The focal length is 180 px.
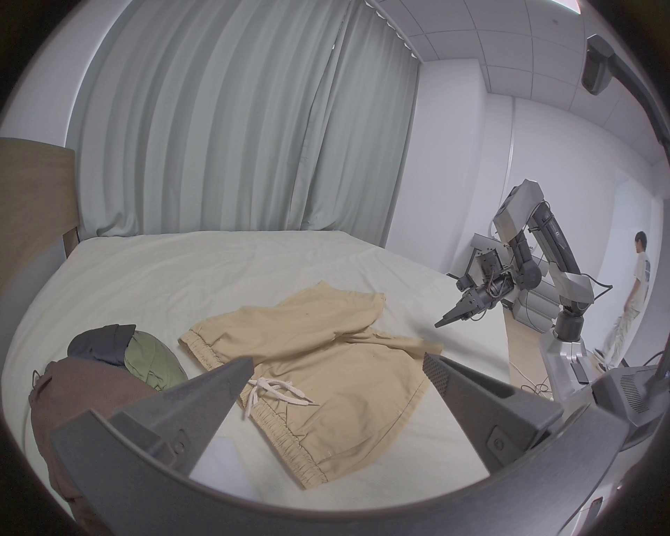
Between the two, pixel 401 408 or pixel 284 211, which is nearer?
pixel 401 408

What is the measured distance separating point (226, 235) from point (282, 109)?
2.991ft

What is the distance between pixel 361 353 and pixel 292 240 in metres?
0.881

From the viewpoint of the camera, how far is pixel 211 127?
2.408 ft

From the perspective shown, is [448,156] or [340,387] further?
[448,156]

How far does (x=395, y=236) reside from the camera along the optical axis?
2228 mm

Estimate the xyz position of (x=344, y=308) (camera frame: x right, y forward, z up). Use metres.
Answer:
(0.025, 0.473, -0.107)

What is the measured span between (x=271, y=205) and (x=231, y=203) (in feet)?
0.966

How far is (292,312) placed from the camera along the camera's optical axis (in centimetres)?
38.3

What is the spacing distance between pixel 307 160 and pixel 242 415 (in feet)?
4.633

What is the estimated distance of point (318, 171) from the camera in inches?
52.91

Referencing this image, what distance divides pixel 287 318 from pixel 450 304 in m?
0.643

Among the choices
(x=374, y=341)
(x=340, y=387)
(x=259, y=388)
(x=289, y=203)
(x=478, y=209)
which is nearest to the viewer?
(x=259, y=388)

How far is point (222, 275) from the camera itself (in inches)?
20.88

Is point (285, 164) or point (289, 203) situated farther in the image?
point (289, 203)

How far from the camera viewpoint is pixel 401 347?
36.9cm

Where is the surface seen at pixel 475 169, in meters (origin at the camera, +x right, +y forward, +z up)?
(1.781, 1.749, 1.259)

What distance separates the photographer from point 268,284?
550mm

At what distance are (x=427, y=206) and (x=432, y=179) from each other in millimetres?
333

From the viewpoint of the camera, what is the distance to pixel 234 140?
0.847m

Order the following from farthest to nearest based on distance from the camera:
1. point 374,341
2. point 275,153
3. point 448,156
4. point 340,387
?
1. point 448,156
2. point 275,153
3. point 374,341
4. point 340,387

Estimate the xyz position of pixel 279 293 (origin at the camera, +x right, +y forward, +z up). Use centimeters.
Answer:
(-16.1, 51.3, -7.5)

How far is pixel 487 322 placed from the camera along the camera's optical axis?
1.879 ft
